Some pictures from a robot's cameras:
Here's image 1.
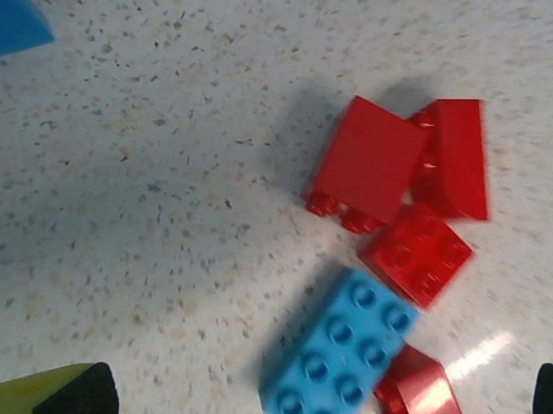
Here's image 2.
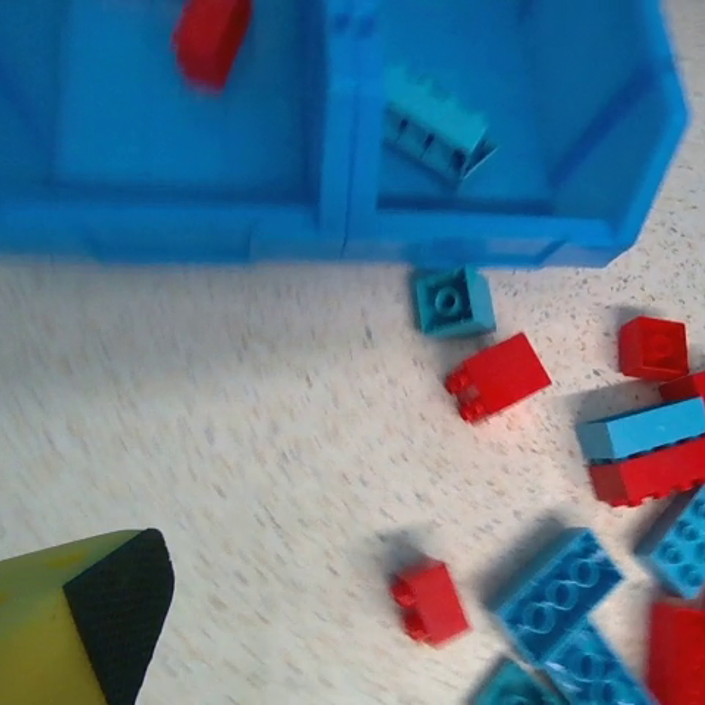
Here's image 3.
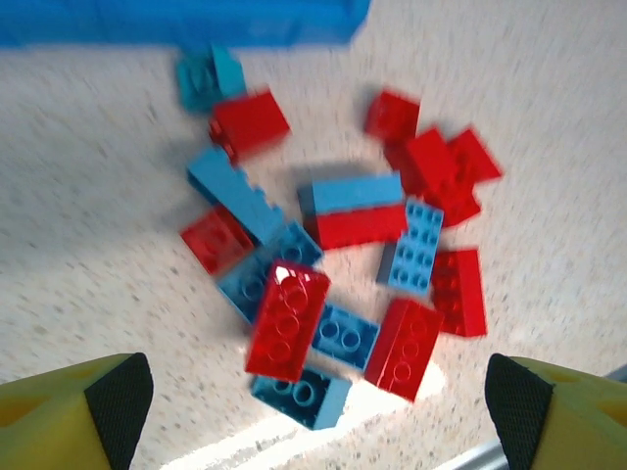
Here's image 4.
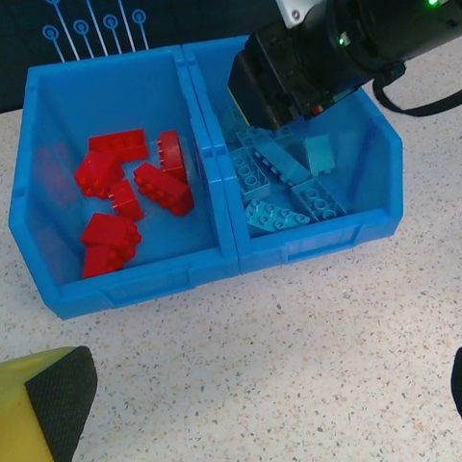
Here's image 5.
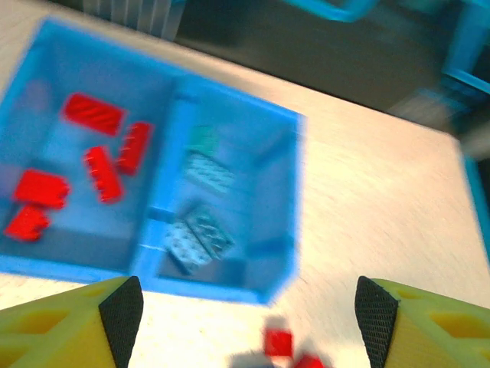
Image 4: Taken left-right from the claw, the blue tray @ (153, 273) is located 3.8 inches to the left.
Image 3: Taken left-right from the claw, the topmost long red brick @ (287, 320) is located 0.7 inches to the left.
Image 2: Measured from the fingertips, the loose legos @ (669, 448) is 9.6 inches away.
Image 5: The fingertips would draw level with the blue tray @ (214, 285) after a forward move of 7.0 inches.
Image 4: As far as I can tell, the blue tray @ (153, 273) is 11.8 inches from the camera.
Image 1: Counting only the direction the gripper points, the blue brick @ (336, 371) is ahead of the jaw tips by 2.5 inches.
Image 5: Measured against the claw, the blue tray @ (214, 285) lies left.
